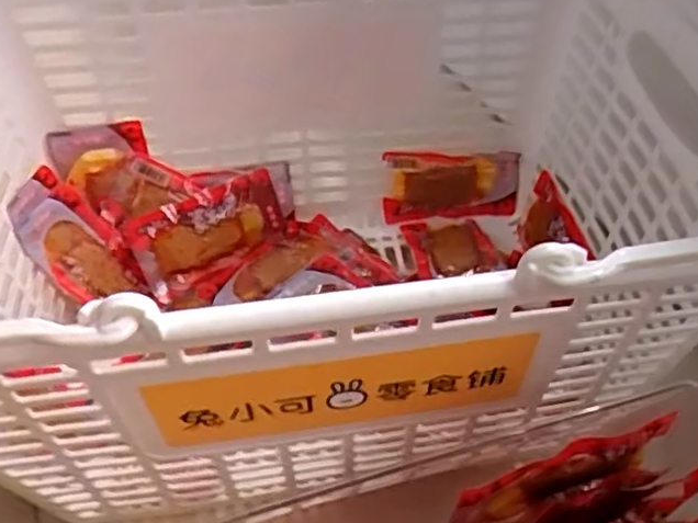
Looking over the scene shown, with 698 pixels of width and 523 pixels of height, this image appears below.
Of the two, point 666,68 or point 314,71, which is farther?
point 314,71

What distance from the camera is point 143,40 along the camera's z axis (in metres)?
0.48

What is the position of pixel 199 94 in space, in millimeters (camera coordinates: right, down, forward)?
(-105, -118, 506)

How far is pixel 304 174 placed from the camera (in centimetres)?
56.4

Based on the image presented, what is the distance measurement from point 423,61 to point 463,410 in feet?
0.86

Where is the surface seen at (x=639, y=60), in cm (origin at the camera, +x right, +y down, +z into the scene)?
(18.3, -12.7, 43.3)

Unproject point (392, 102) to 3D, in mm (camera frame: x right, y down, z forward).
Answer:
(32, -118, 521)

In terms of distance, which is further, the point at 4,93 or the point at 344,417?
the point at 4,93

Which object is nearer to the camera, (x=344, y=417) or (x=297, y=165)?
(x=344, y=417)

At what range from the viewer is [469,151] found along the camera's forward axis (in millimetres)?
548

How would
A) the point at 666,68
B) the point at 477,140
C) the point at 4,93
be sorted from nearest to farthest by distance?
the point at 666,68 → the point at 4,93 → the point at 477,140

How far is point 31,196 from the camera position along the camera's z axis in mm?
489

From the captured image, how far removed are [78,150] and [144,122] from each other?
5.0 cm

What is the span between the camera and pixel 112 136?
0.52 m

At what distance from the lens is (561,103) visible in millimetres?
502

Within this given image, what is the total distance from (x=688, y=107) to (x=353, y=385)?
11.54 inches

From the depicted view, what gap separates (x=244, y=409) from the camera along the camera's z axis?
0.32 m

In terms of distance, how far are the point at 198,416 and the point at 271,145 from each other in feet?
0.89

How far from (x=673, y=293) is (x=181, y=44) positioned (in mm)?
348

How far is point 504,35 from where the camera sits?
49.6cm

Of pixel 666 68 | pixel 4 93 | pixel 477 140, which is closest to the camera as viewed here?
pixel 666 68

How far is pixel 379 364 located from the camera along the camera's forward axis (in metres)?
0.31

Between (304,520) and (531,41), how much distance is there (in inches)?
14.20
